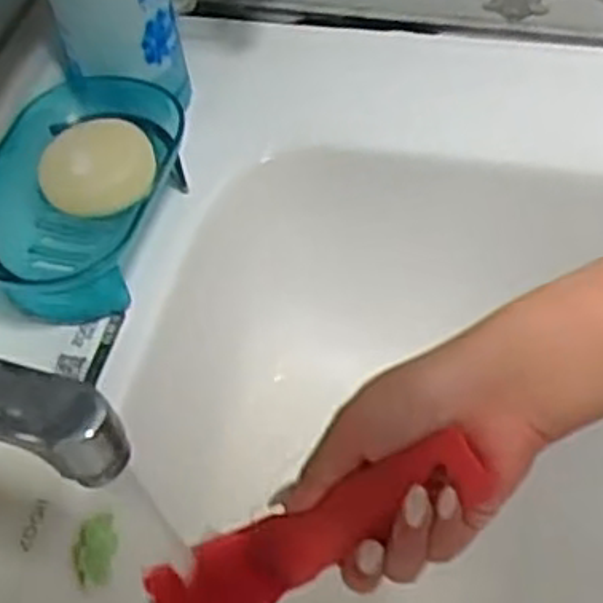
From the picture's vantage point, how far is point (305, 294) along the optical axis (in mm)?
649

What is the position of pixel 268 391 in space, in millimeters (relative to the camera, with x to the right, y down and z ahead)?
(-22, 59, 665)

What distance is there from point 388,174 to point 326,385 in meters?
0.15

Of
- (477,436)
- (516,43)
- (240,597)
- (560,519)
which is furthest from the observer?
(516,43)

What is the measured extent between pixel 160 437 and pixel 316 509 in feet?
0.82

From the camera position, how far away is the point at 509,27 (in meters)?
0.68

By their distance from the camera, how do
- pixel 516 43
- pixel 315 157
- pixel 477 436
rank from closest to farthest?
1. pixel 477 436
2. pixel 315 157
3. pixel 516 43

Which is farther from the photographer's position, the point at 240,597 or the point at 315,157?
the point at 315,157

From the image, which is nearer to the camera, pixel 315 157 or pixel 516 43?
pixel 315 157

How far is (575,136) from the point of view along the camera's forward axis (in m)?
0.66

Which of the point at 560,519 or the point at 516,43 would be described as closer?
the point at 560,519

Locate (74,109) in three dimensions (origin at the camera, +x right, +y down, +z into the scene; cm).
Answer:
(-14.0, -11.8, 60.7)

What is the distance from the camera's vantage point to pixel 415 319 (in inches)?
26.05

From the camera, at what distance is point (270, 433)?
66.5 cm

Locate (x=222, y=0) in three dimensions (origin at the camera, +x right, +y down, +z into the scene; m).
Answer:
(-0.058, -0.222, 0.722)

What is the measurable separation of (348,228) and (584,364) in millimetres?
282

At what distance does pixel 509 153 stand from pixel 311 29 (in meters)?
0.17

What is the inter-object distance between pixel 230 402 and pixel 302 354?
5.6 centimetres

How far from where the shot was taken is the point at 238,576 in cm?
43.3

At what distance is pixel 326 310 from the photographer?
655mm

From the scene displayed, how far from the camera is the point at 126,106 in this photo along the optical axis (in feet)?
1.99

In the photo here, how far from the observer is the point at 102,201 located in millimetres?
561

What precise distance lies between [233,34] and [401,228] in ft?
0.63
